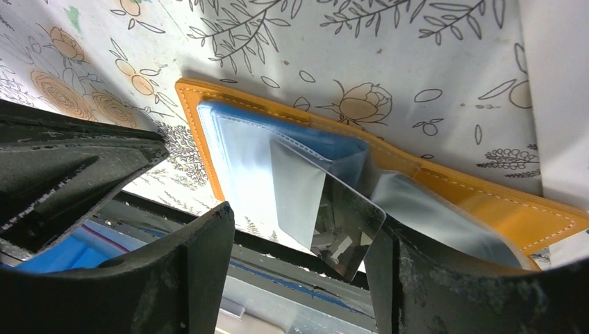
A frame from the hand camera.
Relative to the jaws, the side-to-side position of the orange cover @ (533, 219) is 3.5 in right.
